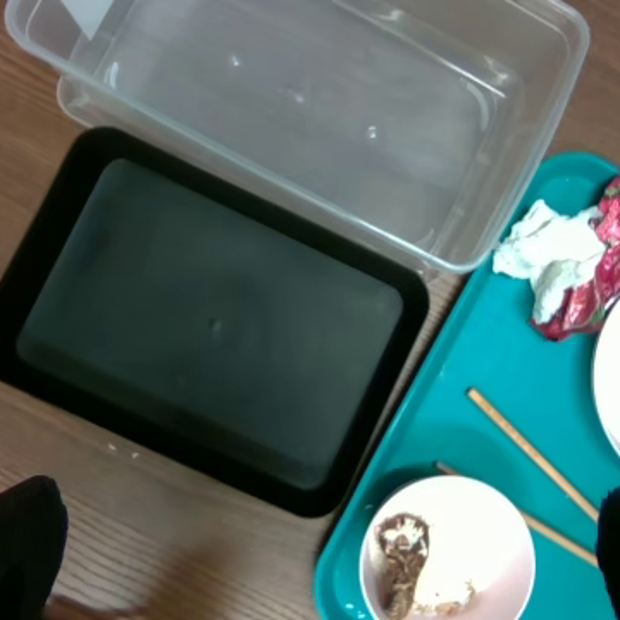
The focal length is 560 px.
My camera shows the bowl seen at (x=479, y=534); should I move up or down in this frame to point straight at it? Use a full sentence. Judging by the wrist camera, the tool tip reaches alignment with the bowl seen at (x=479, y=534) by moving down.
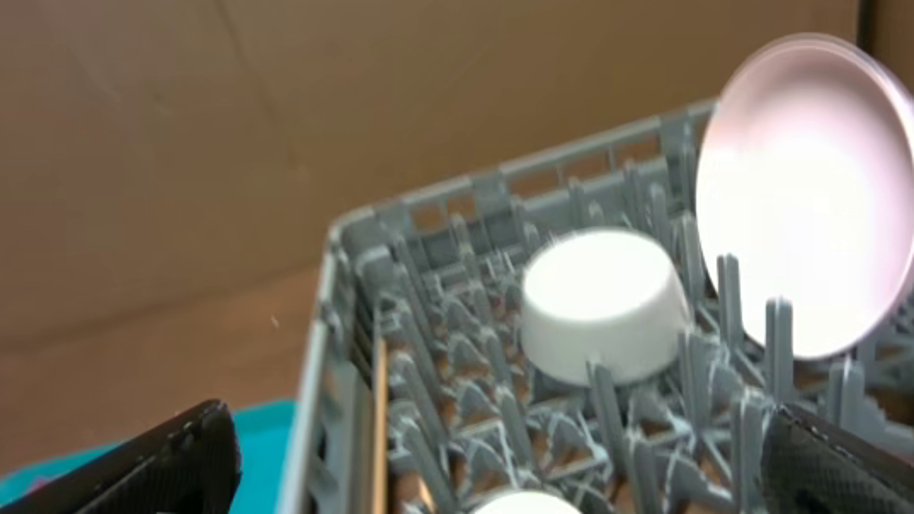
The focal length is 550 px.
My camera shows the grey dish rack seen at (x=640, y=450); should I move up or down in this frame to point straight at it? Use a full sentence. Judging by the wrist camera, the tool tip reaches alignment with the grey dish rack seen at (x=640, y=450) by moving down.
